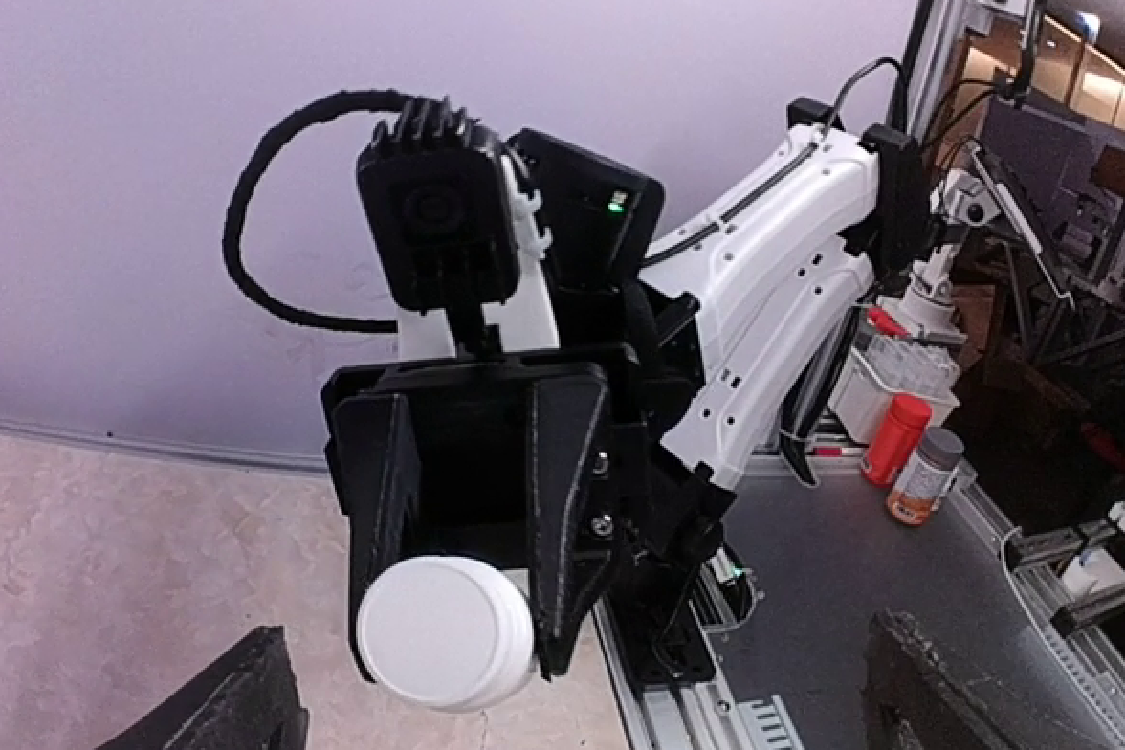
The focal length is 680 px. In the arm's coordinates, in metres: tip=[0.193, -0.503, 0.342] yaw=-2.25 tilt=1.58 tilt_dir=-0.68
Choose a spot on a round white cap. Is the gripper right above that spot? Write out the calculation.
Round white cap: pixel (446, 632)
Where the gripper would land: below the picture
Offset right in the picture ≈ -0.021 m
Offset up in the picture ≈ 0.013 m
Picture right, in the arm's axes = (cos(yaw), sin(yaw)) = (cos(-2.25), sin(-2.25)) = (-0.628, -0.778)
Picture up, in the arm's axes = (-sin(yaw), cos(yaw)) = (0.778, -0.628)
Move = offset right × picture right + offset up × picture up = -0.021 × (-0.628, -0.778) + 0.013 × (0.778, -0.628) = (0.023, 0.008) m
Goal = tip + move = (0.193, -0.503) + (0.023, 0.008) = (0.216, -0.495) m
Length of the move = √(0.023² + 0.008²) = 0.024 m
Lined up (within 0.02 m)? 0.024 ≥ 0.02, so no
